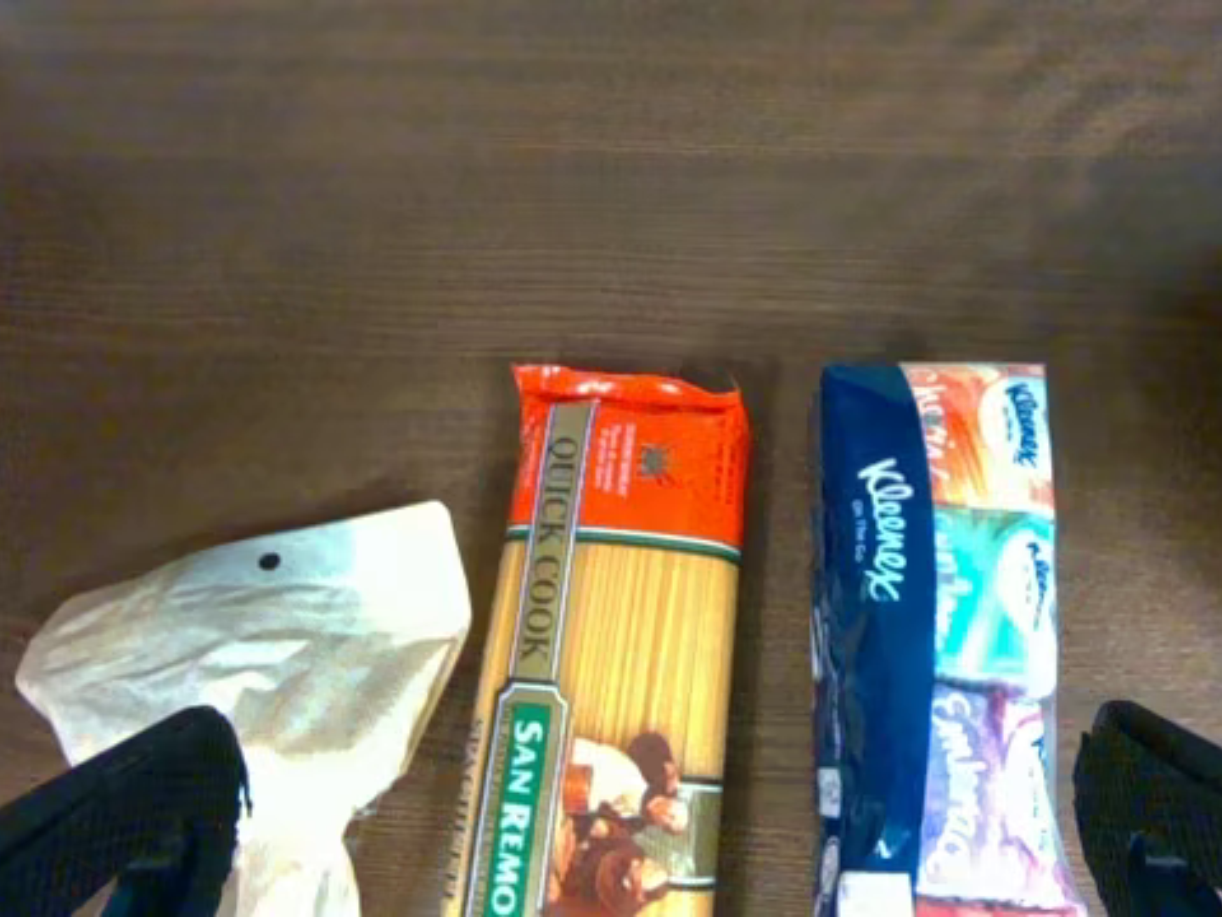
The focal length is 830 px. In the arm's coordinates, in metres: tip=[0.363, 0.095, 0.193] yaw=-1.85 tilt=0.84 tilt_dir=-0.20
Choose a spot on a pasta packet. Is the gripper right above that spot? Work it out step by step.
Pasta packet: at (599, 717)
Going straight down, the gripper lands at: (725, 779)
Error right in the image ≈ -0.039 m
Error up in the image ≈ 0.018 m
Image right, in the arm's axes = (cos(yaw), sin(yaw)) = (cos(-1.85), sin(-1.85)) = (-0.276, -0.961)
Image up, in the arm's axes = (-sin(yaw), cos(yaw)) = (0.961, -0.276)
Move = error right * image right + error up * image up = -0.039 * (-0.276, -0.961) + 0.018 * (0.961, -0.276) = (0.028, 0.033) m
Target = tip + move = (0.363, 0.095) + (0.028, 0.033) = (0.391, 0.128) m
Distance to move = sqrt(0.028^2 + 0.033^2) = 0.043 m
Lined up (within 0.02 m)? 0.043 >= 0.02, so no
